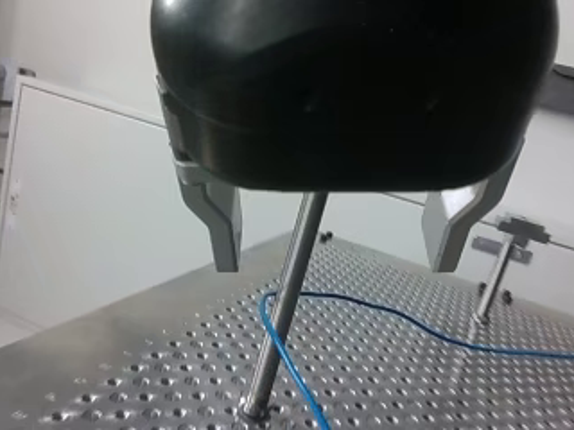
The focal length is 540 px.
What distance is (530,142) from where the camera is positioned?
128.9 centimetres

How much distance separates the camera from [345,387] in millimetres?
344

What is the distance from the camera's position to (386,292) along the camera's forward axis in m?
0.563

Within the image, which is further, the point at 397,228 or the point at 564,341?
the point at 397,228

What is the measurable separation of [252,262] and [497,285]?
0.818 ft

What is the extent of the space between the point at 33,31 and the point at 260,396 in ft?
5.844

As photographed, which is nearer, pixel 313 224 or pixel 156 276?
pixel 313 224

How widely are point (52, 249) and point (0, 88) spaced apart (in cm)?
64.0

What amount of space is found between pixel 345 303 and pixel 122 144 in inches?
41.38

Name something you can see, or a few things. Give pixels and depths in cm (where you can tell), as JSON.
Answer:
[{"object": "upright post", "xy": [282, 314], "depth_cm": 27.5}, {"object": "perforated table", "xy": [409, 384], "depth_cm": 37.3}, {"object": "blue cable", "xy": [447, 339]}]

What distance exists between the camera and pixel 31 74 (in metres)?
1.766

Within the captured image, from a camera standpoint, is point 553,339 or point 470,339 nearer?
point 470,339

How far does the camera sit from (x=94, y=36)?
167.1cm

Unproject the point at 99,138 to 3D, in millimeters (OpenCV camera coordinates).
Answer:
(-483, -196, 1422)

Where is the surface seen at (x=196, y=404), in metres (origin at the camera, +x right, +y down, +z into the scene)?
(-0.048, 0.100, 0.285)

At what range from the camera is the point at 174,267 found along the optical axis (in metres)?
1.397

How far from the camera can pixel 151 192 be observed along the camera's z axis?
1390mm

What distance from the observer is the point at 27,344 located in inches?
11.79
